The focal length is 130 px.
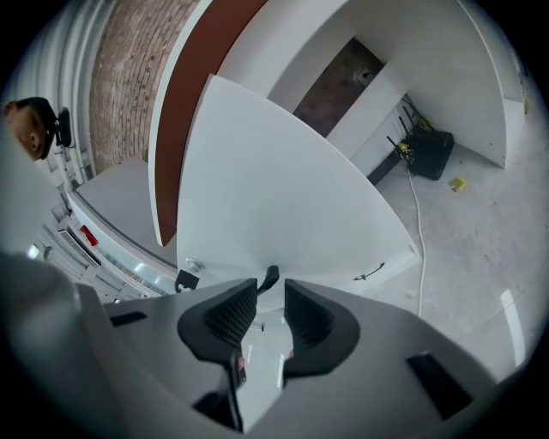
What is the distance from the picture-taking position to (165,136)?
10.8 centimetres

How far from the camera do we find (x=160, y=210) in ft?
0.586

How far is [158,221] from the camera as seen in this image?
0.184 metres

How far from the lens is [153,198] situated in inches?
5.90

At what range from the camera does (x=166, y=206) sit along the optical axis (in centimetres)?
19.1

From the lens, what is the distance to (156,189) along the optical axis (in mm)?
145

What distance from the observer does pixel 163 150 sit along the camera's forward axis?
119 millimetres
